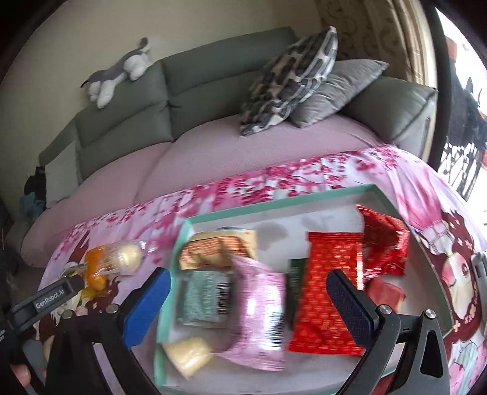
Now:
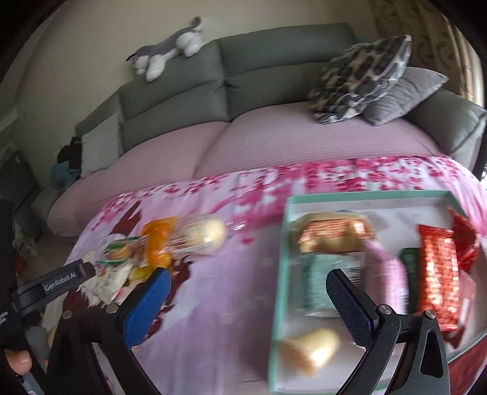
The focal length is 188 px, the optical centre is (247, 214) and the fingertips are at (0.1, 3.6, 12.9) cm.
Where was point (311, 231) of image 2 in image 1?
[187, 250]
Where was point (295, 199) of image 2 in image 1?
[191, 220]
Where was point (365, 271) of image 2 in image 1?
[232, 287]
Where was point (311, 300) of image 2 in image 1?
[186, 312]
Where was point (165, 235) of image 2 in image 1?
[99, 261]
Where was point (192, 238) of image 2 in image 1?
[113, 261]
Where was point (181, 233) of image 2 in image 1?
[106, 258]
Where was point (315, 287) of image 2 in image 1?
[189, 300]
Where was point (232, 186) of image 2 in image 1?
[155, 211]
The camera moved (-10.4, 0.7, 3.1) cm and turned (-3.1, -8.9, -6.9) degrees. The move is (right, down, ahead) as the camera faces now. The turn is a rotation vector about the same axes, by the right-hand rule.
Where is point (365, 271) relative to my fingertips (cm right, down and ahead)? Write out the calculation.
In image 1: (232, 287)
Lens distortion: too large to triangulate
Depth ≈ 14.3 cm
Right of the camera ≈ 11.0 cm
Down from the camera ≈ 5.3 cm
Offset = (right, down, depth) − fingertips = (11.0, 5.3, 14.3) − (0.1, 3.6, 12.9) = (10.9, 1.7, 1.4) cm
Between the fingers? no
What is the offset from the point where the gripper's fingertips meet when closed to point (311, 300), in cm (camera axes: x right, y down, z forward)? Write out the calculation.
In image 1: (186, 312)
Lens distortion: too large to triangulate
Depth ≈ 14.7 cm
Right of the camera ≈ 5.7 cm
Down from the camera ≈ 7.6 cm
Offset = (right, down, depth) − fingertips = (5.7, 7.6, 14.7) − (0.1, 3.6, 12.9) = (5.6, 4.0, 1.8) cm
Between the fingers? no
